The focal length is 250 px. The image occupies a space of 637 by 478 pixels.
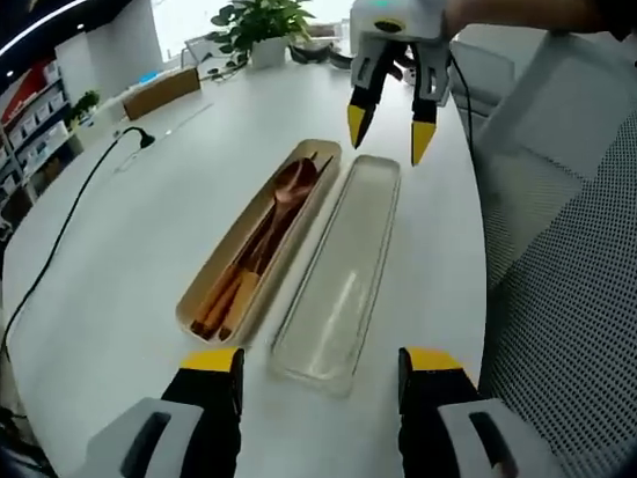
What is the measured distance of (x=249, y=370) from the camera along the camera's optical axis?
14.1 cm

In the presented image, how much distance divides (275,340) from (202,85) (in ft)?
3.24

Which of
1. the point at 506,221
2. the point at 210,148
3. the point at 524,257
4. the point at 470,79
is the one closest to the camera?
the point at 524,257

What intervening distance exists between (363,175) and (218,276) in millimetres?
182

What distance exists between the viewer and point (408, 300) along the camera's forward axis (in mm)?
166

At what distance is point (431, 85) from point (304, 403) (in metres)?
0.27

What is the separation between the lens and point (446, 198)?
0.758ft

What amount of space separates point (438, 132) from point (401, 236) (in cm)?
24.2

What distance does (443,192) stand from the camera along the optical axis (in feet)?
0.78

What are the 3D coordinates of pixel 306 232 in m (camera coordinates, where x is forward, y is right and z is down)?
(0.215, -0.011, -0.006)

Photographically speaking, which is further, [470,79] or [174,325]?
[470,79]

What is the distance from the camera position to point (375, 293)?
172mm

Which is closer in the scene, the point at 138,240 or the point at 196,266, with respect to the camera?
the point at 196,266

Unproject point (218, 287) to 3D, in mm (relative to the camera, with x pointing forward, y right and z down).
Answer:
(173, -76, 37)

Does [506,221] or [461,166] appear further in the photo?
[461,166]

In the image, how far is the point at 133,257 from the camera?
8.30 inches

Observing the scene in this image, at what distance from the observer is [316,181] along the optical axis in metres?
0.23

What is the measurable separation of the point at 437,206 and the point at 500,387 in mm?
178

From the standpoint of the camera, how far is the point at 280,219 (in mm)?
207

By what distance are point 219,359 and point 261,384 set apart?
6.1 cm

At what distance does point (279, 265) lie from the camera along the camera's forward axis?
190mm

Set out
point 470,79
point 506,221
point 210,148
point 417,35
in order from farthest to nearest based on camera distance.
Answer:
point 470,79, point 210,148, point 506,221, point 417,35

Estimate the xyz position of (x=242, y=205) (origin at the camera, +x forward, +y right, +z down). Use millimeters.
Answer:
(245, -79, -35)
